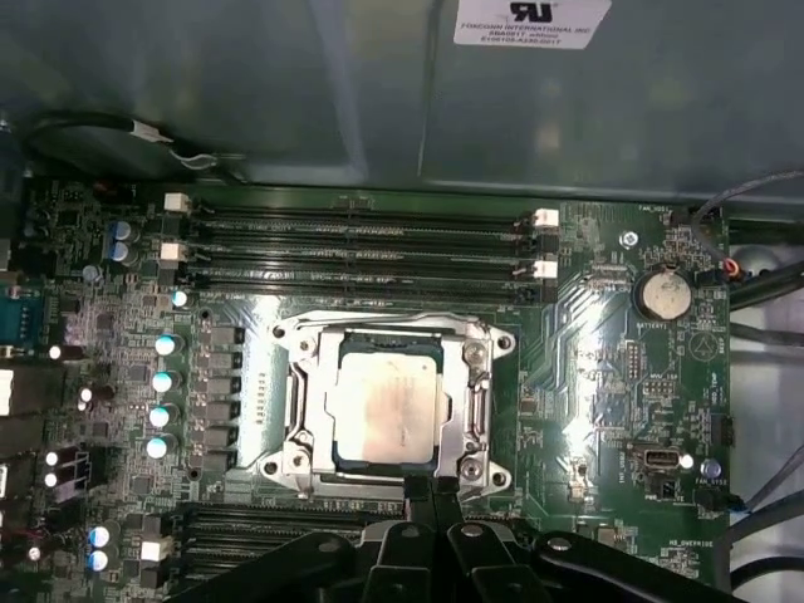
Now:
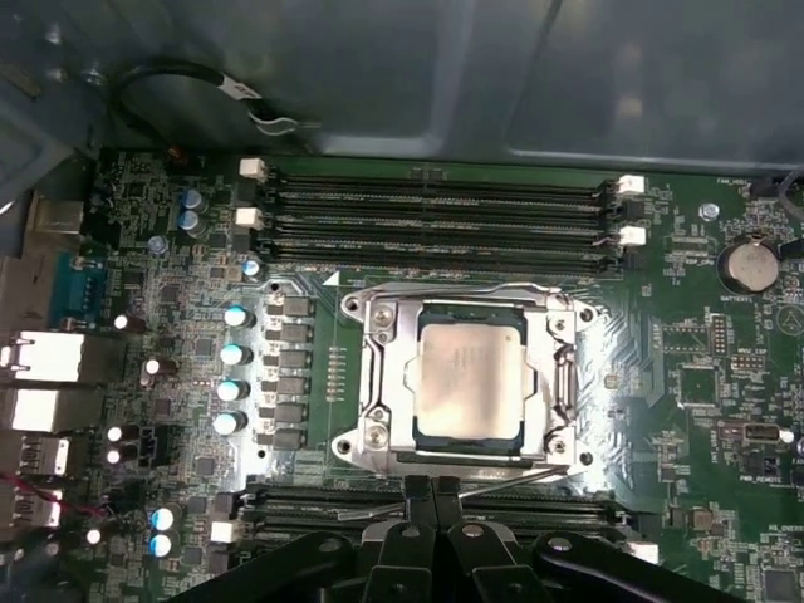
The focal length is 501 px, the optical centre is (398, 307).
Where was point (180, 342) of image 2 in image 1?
[115, 368]
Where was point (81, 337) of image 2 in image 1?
[12, 373]
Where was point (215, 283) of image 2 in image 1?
[148, 311]
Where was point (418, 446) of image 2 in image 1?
[338, 469]
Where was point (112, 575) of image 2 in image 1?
[56, 586]
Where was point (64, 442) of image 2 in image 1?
[3, 468]
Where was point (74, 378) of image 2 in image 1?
[7, 412]
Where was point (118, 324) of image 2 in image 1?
[53, 355]
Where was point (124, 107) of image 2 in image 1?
[40, 151]
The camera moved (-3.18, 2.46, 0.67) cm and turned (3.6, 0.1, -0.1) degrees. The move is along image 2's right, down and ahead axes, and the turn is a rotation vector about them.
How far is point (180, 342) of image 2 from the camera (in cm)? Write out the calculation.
In image 1: (115, 368)
Lens distortion: small
Without the rotation = (115, 368) rotated by (-3.6, -0.1, 0.1) degrees = (111, 400)
Disparity in x = 111 - 180 = -69 px
Pixels from centre = 111 - 398 = -287 px
Depth = (focal length * move right - pixels from centre * move ahead) / disparity = (501 * (-3.18) - (-287) * 0.67) / (-69) = (-1593.18 - (-192.29)) / (-69) = -1400.89 / (-69) = 20.3 cm
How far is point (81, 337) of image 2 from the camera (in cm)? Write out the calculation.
In image 1: (12, 373)
Lens distortion: small
Without the rotation = (12, 373) rotated by (-3.6, -0.1, 0.1) degrees = (6, 405)
Disparity in x = 6 - 81 = -75 px
Pixels from centre = 6 - 398 = -392 px
Depth = (focal length * move right - pixels from centre * move ahead) / disparity = (501 * (-3.18) - (-392) * 0.67) / (-75) = (-1593.18 - (-262.64)) / (-75) = -1330.54 / (-75) = 17.7 cm
